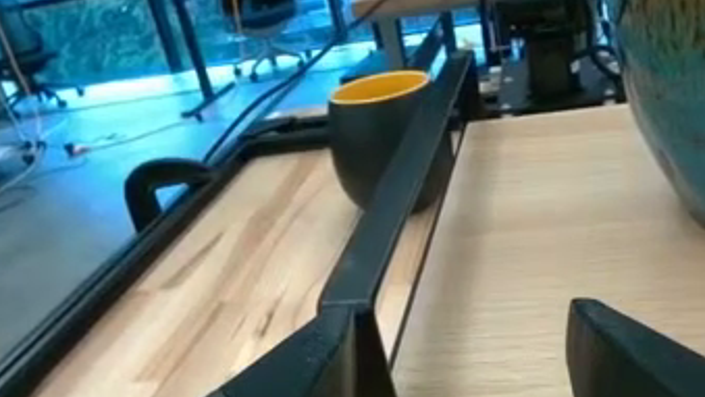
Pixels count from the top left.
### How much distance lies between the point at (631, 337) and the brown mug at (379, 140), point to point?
Approx. 48.8 centimetres.

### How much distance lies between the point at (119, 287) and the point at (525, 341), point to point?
Approx. 50.1 centimetres.

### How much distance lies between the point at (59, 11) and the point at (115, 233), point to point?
Approx. 236.5 centimetres.

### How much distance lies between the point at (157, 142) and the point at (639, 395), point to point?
Approx. 447.8 centimetres.

